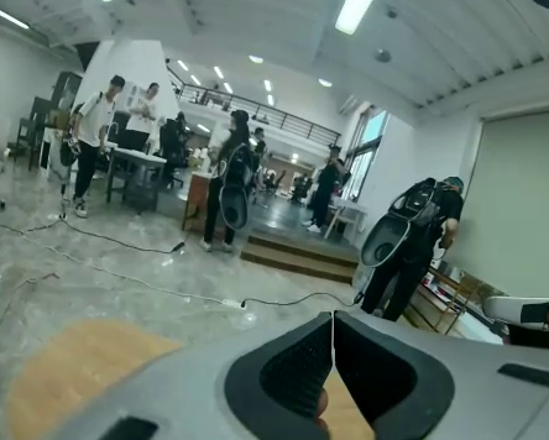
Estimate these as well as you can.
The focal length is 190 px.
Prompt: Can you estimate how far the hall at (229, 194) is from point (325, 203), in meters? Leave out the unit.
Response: 1.78

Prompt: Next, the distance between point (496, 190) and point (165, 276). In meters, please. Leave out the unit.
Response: 3.18

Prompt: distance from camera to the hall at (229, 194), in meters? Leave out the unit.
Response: 1.98

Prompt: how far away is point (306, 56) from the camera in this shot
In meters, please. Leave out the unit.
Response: 2.15

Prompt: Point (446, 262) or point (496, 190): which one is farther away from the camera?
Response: point (446, 262)

